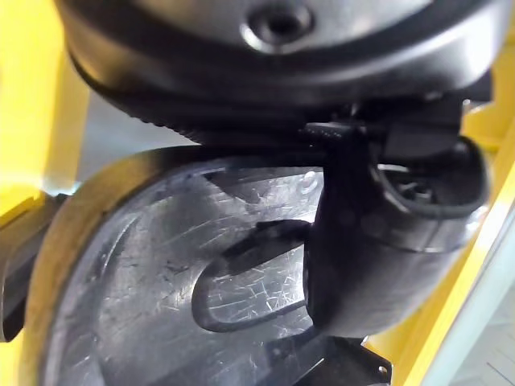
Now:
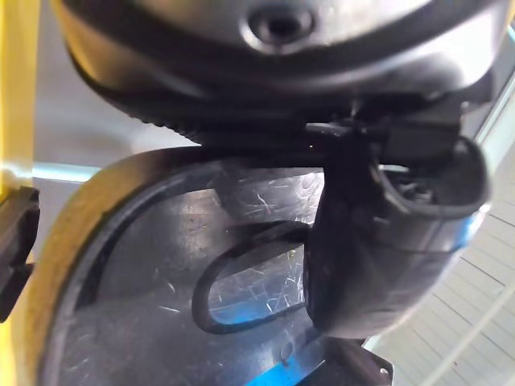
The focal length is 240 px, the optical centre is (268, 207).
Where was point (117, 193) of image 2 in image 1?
moved
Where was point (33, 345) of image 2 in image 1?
moved
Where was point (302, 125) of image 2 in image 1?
on the gripper
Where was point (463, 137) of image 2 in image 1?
on the gripper
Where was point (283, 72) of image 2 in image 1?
on the gripper
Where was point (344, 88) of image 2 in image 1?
on the gripper
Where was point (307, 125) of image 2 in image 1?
on the gripper
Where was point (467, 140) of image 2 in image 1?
on the gripper
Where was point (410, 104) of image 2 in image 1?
on the gripper
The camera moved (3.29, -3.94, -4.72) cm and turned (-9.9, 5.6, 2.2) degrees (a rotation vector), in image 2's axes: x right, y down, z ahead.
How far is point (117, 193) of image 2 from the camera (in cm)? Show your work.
Same point in image 1: it moved, so can't triangulate
Depth by eye ≈ 6.7 cm
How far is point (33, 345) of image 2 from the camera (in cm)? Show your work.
Same point in image 1: it moved, so can't triangulate
Depth by eye ≈ 6.6 cm
